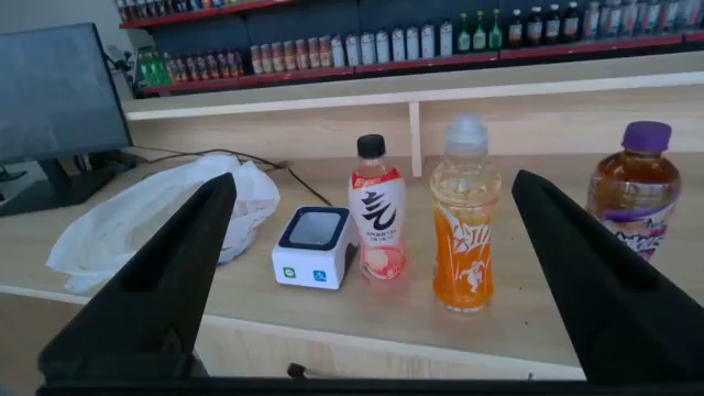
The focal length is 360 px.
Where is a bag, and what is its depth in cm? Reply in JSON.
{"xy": [103, 238], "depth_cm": 61.5}
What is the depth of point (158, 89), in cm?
239.4
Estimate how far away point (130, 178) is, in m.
0.95
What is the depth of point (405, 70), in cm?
209.8
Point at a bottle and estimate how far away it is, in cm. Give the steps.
Location: (465, 179)
Edge pixels: (435, 213), (493, 213)
Size in pixels = 493 − 435 = 58 px
Real size ≈ 5.3 cm
Distance from the camera = focal length × real size ÷ size in pixels = 360 × 5.3 ÷ 58 = 32.9 cm
